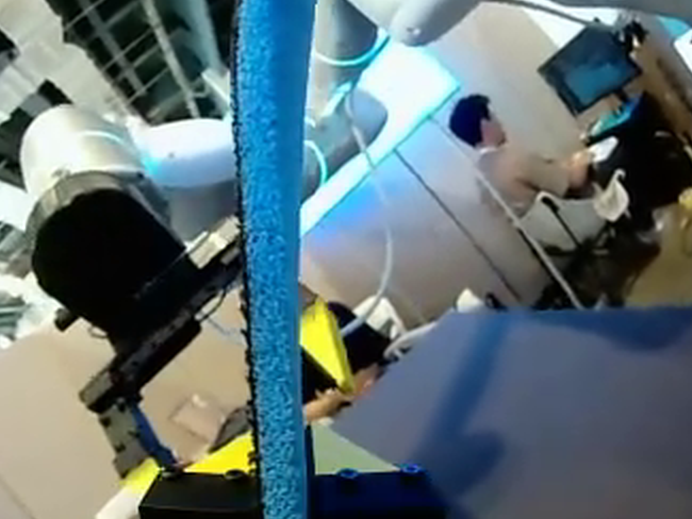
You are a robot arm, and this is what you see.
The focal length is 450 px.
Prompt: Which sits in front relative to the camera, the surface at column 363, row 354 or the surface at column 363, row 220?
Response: The surface at column 363, row 354.

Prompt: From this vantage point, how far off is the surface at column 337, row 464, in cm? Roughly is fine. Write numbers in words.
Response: Nine centimetres.

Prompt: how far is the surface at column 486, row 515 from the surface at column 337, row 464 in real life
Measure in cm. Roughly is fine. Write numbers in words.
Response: Thirty-eight centimetres.

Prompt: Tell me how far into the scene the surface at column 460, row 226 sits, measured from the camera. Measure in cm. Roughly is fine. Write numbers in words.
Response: Two hundred twenty-one centimetres.

